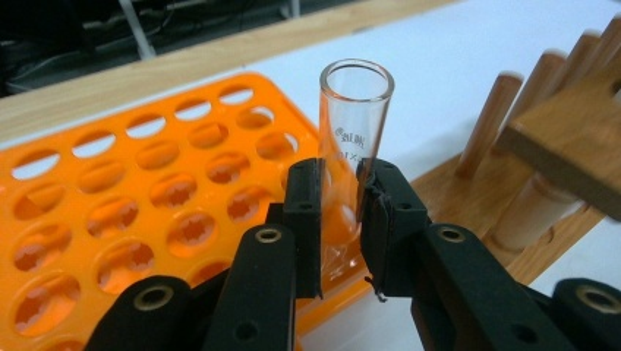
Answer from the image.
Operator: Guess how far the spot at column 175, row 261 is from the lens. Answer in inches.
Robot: 4.1
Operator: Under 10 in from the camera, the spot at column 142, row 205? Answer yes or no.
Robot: yes
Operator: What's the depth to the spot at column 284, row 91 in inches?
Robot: 9.6
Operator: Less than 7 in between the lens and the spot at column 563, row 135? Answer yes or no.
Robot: yes
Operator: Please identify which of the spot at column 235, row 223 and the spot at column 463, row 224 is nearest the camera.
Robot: spot at column 235, row 223
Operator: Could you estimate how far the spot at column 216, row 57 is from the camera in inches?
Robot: 12.4
